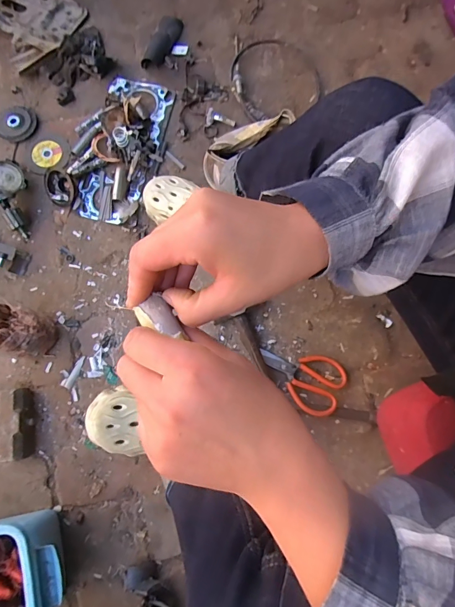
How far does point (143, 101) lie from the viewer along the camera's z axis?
0.824 m

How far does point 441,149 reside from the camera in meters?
0.240

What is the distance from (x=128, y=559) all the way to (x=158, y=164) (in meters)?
0.770

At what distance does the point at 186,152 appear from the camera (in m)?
0.818

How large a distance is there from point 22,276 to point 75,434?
333 millimetres

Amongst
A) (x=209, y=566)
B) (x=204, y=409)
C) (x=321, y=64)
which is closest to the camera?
(x=204, y=409)

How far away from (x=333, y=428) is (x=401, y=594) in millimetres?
551

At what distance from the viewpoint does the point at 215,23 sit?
2.785 feet

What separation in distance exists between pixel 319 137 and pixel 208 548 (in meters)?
0.382

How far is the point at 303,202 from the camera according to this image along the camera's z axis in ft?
0.813

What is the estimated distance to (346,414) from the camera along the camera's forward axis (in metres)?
0.730

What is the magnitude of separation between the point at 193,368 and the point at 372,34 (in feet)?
3.270

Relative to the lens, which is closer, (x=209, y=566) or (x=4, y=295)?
(x=209, y=566)

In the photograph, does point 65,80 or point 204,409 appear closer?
point 204,409

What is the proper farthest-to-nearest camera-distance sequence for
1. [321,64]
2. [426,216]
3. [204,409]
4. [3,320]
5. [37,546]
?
[321,64]
[3,320]
[37,546]
[426,216]
[204,409]

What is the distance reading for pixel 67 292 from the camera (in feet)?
2.528

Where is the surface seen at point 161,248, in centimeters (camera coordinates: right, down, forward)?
(-3.8, -3.2, 21.9)

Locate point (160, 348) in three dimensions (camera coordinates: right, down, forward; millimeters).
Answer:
(-39, 26, 217)

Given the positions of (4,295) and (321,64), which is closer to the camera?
(4,295)

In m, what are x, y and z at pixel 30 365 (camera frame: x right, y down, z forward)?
(-0.386, 0.122, 0.740)

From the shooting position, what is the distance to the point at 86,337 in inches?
29.90

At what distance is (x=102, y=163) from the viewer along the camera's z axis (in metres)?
0.797

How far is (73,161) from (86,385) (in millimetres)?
463
